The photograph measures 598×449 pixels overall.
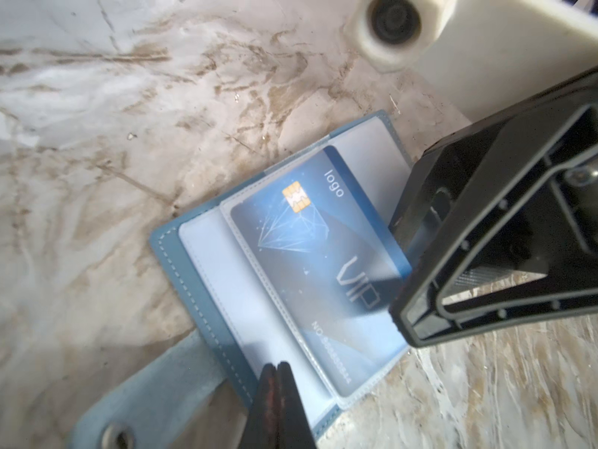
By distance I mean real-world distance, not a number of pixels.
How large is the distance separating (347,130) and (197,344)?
117mm

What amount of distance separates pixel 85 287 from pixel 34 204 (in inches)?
1.41

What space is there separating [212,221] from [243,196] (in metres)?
0.016

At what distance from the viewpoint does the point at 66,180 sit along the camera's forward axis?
94 millimetres

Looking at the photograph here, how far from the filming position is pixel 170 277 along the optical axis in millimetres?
96

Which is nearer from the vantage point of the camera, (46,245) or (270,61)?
(46,245)

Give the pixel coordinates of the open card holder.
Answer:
(193,299)

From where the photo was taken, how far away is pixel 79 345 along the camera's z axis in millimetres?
79

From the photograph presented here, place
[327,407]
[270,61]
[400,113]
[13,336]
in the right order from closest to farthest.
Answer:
[13,336], [327,407], [270,61], [400,113]

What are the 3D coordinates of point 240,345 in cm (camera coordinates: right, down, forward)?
(-2.3, 4.5, 9.6)

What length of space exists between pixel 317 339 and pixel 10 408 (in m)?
0.102

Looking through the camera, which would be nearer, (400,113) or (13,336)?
(13,336)

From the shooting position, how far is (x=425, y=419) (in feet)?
0.443

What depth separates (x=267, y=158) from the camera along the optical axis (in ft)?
0.477

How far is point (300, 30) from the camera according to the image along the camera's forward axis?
20.3 cm

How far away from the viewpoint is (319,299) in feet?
0.340

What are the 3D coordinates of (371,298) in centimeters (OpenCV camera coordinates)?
(3.0, 2.9, 10.7)

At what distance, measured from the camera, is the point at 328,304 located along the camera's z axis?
104mm
